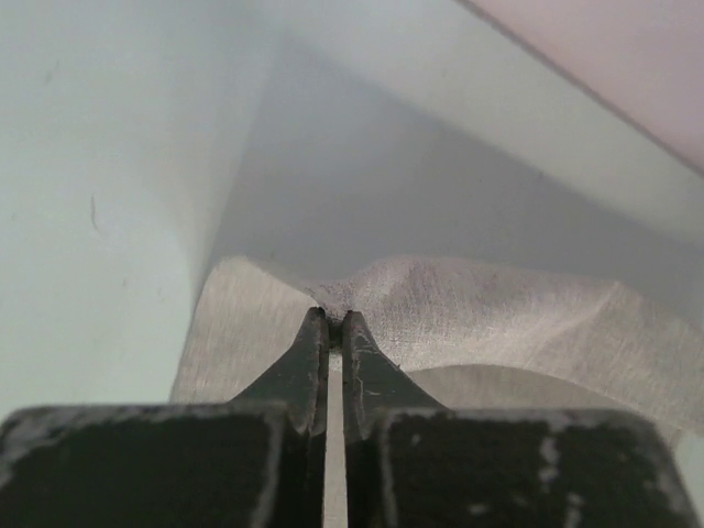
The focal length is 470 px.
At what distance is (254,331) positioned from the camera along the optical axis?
0.287m

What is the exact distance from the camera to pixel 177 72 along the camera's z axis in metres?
0.266

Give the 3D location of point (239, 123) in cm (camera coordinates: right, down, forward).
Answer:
(-6.8, -8.4, 28.2)

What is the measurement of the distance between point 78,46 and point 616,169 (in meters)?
0.423

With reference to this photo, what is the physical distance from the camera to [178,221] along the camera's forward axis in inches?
10.60

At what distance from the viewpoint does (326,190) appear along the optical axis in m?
0.307

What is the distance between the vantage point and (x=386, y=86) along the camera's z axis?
0.323m

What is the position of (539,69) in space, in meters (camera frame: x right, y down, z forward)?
(0.151, -0.156, 0.381)

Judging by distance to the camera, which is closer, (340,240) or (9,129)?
(9,129)

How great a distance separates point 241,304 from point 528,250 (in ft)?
0.769

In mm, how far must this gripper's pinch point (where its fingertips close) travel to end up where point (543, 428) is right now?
118

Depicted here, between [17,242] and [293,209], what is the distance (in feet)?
0.489

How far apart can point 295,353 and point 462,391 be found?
277 millimetres

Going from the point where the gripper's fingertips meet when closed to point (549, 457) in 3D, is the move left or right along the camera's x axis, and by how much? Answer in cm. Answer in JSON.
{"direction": "right", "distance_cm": 1.7}

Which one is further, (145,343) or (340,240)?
(340,240)

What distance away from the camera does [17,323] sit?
238mm

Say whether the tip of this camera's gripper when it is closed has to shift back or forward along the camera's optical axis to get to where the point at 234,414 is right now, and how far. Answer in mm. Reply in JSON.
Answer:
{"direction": "back", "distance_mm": 116}

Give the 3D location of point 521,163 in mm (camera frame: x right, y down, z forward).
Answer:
(135, -80, 377)

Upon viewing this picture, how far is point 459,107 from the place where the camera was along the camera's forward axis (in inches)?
13.73

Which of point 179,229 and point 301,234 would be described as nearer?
point 179,229

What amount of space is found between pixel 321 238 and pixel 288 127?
7.3 cm

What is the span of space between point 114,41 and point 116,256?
116mm

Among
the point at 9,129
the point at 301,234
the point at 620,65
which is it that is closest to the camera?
the point at 9,129

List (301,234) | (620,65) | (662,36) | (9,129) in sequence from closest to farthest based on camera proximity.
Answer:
(9,129), (301,234), (662,36), (620,65)

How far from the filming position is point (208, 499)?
30 mm

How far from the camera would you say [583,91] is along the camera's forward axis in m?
0.404

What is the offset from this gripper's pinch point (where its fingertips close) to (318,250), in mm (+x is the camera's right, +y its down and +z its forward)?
(-18, -27, 157)
